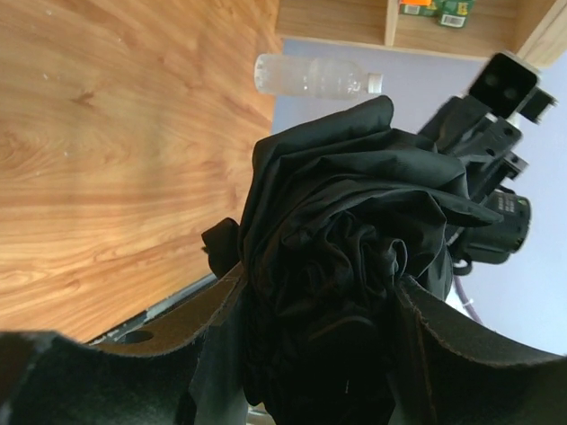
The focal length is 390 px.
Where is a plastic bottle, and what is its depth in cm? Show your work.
Pixel: (324, 78)
Opposite edges: (316, 96), (319, 58)
Apparent size = sqrt((319 - 316)**2 + (96 - 58)**2) = 38 px
Real size ~ 6.1 cm
Distance = focal length * real size / apparent size = 390 * 6.1 / 38 = 62.6 cm
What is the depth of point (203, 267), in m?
0.55
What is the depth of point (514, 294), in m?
0.79
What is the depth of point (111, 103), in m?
0.32
